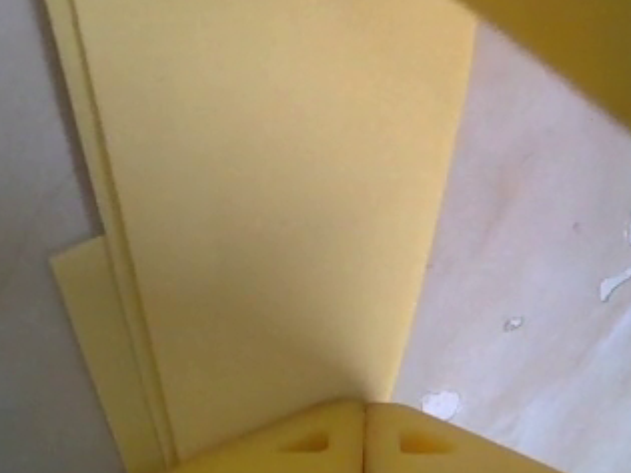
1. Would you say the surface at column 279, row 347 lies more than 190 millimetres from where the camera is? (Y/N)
N
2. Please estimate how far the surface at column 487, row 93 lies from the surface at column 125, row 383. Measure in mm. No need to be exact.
52 millimetres
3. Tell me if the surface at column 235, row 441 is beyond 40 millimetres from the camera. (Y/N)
Y
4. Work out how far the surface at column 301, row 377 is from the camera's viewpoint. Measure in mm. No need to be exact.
88 millimetres
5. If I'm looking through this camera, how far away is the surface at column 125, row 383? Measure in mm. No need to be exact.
76 millimetres
